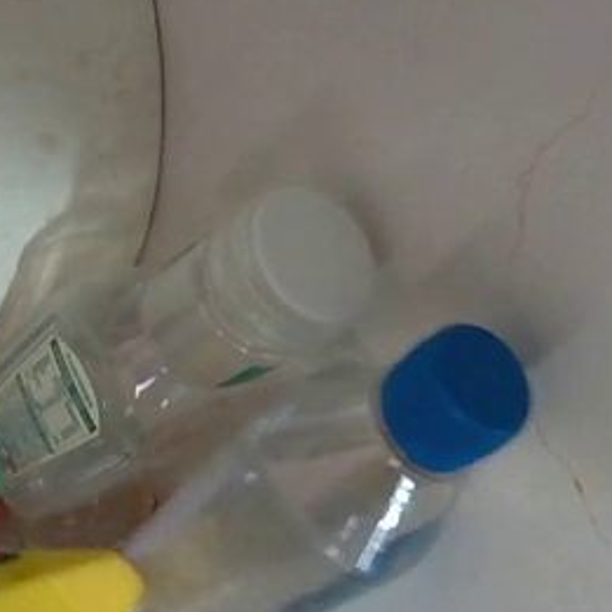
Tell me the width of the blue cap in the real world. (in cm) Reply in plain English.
Just about 3.4 centimeters.

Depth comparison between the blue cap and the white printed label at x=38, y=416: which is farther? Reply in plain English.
The white printed label sits farther back.

